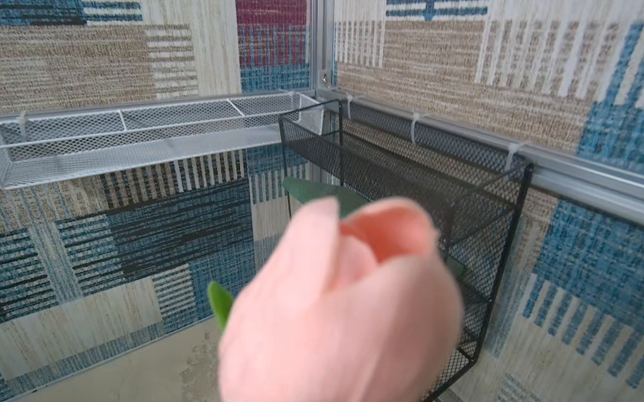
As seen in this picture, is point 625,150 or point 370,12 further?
point 370,12

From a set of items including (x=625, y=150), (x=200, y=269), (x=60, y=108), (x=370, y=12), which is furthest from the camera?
(x=200, y=269)

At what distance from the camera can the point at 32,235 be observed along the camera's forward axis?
0.474 m

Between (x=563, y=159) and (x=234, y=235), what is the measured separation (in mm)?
555

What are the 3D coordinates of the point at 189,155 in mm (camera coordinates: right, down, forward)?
(-193, -61, 461)

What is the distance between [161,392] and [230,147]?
390 mm

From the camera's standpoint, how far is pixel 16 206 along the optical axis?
17.70 inches

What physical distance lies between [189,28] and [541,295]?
0.593m

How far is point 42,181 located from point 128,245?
21.0 centimetres

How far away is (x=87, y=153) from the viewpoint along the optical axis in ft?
1.425

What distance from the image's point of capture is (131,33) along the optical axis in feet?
1.488

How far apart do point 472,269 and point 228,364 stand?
45.3 cm

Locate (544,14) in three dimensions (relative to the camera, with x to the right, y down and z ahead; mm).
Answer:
(213, -168, 330)

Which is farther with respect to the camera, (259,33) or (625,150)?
(259,33)

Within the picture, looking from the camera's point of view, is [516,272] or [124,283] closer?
[516,272]

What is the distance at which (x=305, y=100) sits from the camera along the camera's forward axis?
0.593m

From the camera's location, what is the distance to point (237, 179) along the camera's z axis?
63.3 cm

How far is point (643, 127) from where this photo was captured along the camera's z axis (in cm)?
29.5

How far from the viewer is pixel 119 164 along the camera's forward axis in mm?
426

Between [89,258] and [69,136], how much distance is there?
0.216m

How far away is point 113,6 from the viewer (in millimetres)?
431

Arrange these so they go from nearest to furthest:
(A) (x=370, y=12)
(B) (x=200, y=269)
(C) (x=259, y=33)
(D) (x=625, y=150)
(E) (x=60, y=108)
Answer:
(D) (x=625, y=150) → (E) (x=60, y=108) → (A) (x=370, y=12) → (C) (x=259, y=33) → (B) (x=200, y=269)

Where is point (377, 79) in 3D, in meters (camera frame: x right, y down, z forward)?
(0.088, -0.182, 0.535)
